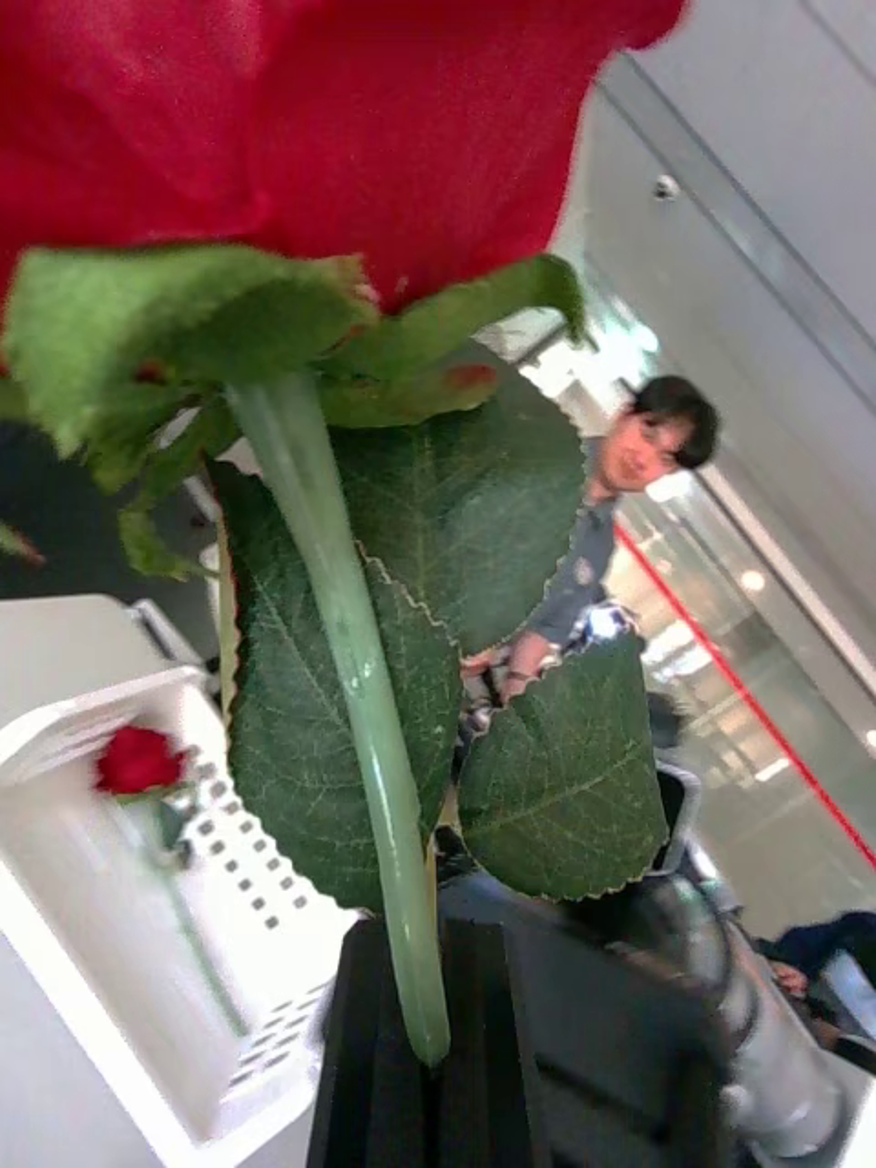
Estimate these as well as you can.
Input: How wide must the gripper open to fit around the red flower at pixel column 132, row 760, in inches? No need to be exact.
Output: Around 3 in
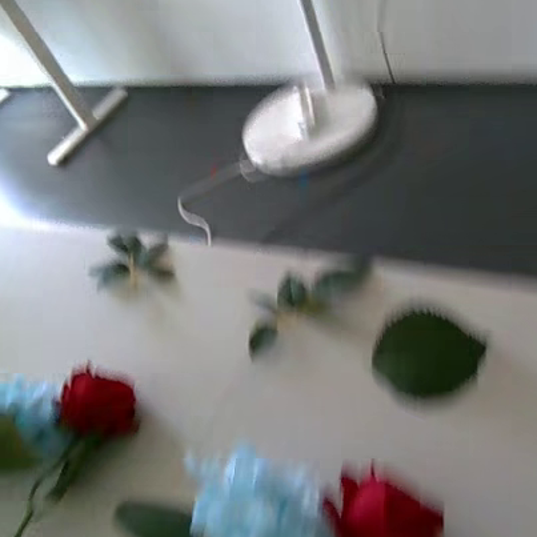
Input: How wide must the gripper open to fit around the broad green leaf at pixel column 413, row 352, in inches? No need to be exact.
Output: Around 3 in
